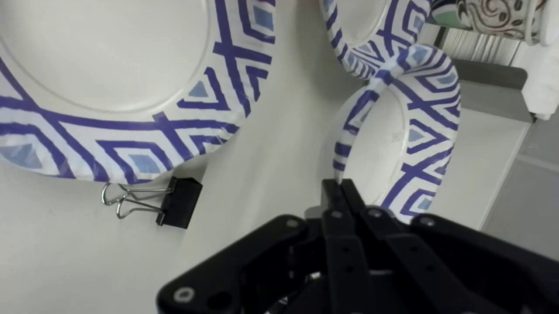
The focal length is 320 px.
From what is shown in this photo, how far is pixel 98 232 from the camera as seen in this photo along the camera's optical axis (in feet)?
0.62

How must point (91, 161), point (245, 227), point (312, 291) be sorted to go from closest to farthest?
point (312, 291) < point (91, 161) < point (245, 227)

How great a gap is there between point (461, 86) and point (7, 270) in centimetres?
46.0

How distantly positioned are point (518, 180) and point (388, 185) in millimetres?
410

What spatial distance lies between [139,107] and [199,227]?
0.10 metres

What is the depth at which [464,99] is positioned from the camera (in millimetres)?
458

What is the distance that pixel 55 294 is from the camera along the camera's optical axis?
18.6 centimetres

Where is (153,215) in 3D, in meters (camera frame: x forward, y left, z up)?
(0.211, 0.084, -0.037)

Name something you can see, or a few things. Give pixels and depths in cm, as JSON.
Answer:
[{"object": "binder clip", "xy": [179, 202], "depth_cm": 20.9}]

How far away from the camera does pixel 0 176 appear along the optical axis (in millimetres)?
151

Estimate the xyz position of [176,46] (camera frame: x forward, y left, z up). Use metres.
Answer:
(0.184, 0.060, 0.065)

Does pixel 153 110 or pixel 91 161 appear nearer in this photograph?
pixel 91 161

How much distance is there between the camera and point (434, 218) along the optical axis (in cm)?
12.2

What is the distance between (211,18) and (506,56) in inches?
13.32

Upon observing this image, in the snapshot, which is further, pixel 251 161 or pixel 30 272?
pixel 251 161

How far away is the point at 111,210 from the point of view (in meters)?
0.19

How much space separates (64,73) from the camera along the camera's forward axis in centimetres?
15.3

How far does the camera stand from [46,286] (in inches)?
7.13
